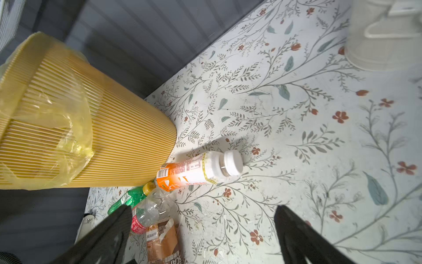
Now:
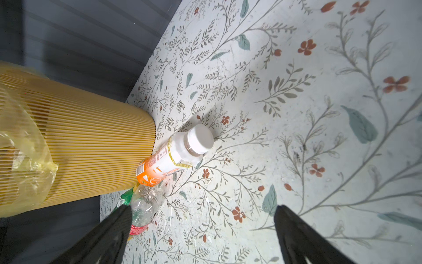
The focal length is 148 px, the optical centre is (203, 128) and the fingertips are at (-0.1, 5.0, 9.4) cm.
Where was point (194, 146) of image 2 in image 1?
[229, 168]
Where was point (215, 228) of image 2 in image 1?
[230, 245]
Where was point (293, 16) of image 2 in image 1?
[332, 88]
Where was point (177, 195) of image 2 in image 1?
[191, 205]
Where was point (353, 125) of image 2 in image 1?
[370, 189]
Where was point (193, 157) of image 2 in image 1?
[223, 176]
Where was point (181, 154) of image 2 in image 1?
[215, 172]
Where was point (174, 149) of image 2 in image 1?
[209, 166]
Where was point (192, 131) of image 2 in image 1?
[229, 154]
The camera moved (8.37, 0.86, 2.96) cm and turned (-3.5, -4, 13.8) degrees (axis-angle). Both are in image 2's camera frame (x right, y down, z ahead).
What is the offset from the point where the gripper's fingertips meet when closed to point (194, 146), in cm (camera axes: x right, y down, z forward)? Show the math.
Match in image 1: (229, 168)
Lens distortion: small
Corrected for the turn = (229, 168) rotated by (3.5, 4, -13.8) degrees = (247, 151)
Disparity in x = 247 - 194 = 53 px
Pixels from centre = 247 - 203 = 44 px
Depth = (focal length * move right - pixels from centre * move ahead) / disparity = (148 * 8.37 - 44 * 2.96) / 53 = (1238.76 - 130.24) / 53 = 1108.52 / 53 = 20.9 cm
Right of the camera: about -1.2 cm
Down from the camera: about 2.3 cm
From the fingertips = (right, down, depth) - fingertips = (-1.2, 2.3, 20.9) - (-0.1, 5.0, 9.4) = (-1.1, -2.7, 11.5) cm
Between the fingers? no
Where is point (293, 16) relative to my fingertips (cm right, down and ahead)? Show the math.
Match in image 1: (332, 88)
Lens distortion: small
Corrected for the turn = (332, 88) rotated by (3.5, 4, -13.8) degrees = (339, 41)
Disparity in x = 339 - 293 = 46 px
Pixels from centre = 339 - 203 = 136 px
Depth = (focal length * move right - pixels from centre * move ahead) / disparity = (148 * 8.37 - 136 * 2.96) / 46 = (1238.76 - 402.56) / 46 = 836.2 / 46 = 18.2 cm
Right of the camera: about 11.1 cm
Down from the camera: about -13.0 cm
From the fingertips = (right, down, depth) - fingertips = (11.1, -13.0, 18.2) - (-0.1, 5.0, 9.4) = (11.2, -18.0, 8.8) cm
Between the fingers? no
